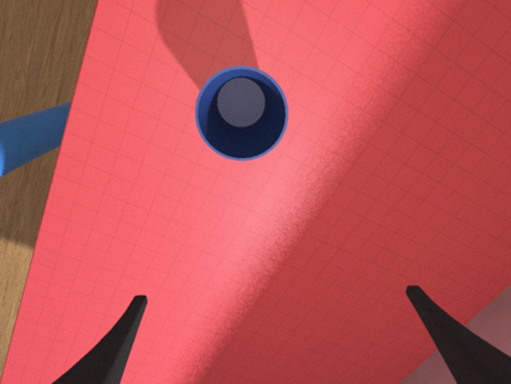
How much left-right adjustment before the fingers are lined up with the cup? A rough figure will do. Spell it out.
left two centimetres
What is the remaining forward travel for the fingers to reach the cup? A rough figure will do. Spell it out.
twenty-eight centimetres
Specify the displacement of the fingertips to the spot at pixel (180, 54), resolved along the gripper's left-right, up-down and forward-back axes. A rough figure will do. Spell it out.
left nine centimetres, up nine centimetres, forward twenty-eight centimetres
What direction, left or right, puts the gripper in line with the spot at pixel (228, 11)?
left
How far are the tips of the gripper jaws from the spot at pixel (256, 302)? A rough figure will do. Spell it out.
forty-two centimetres
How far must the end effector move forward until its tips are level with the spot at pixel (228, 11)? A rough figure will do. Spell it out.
twenty-eight centimetres
